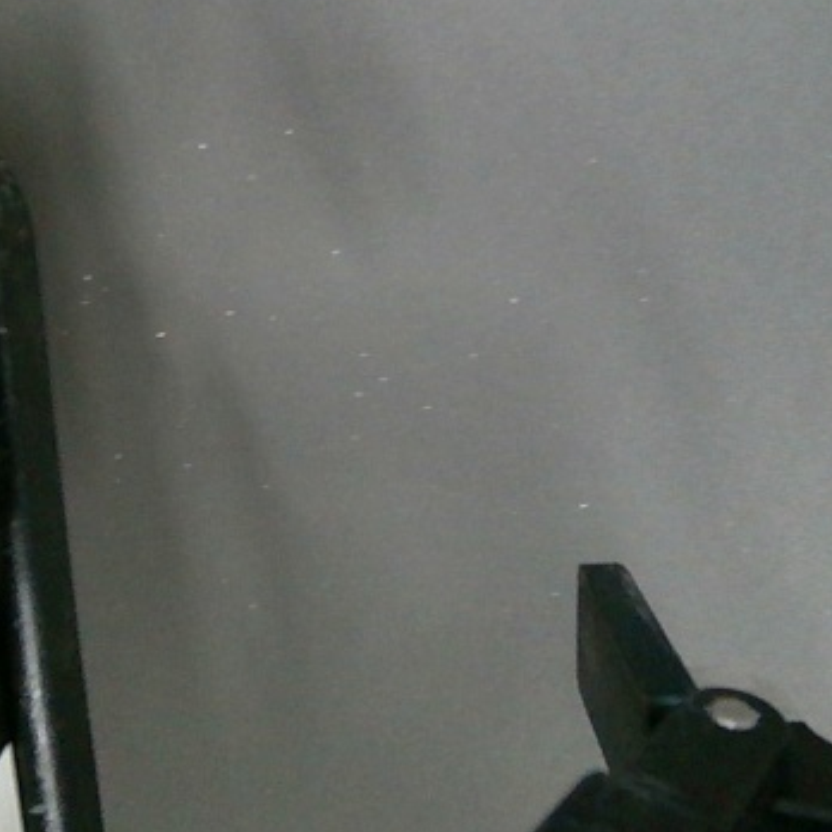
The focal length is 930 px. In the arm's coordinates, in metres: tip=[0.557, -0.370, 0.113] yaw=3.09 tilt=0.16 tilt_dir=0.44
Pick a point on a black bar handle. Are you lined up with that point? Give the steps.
Black bar handle: at (8, 486)
Where the gripper would land: (392, 417)
Error right in the picture ≈ -0.031 m
Error up in the picture ≈ 0.042 m, ignoring height (the point only appears below the landing spot because of the viewpoint)
Picture right, in the arm's axes = (cos(yaw), sin(yaw)) = (cos(3.09), sin(3.09)) = (-0.999, 0.052)
Picture up, in the arm's axes = (-sin(yaw), cos(yaw)) = (-0.052, -0.999)
Move = error right × picture right + error up × picture up = -0.031 × (-0.999, 0.052) + 0.042 × (-0.052, -0.999) = (0.029, -0.044) m
New position = tip + move = (0.557, -0.370) + (0.029, -0.044) = (0.586, -0.414) m
Length of the move = √(0.029² + (-0.044)²) = 0.053 m
Lined up (within 0.02 m)? 0.053 ≥ 0.02, so no
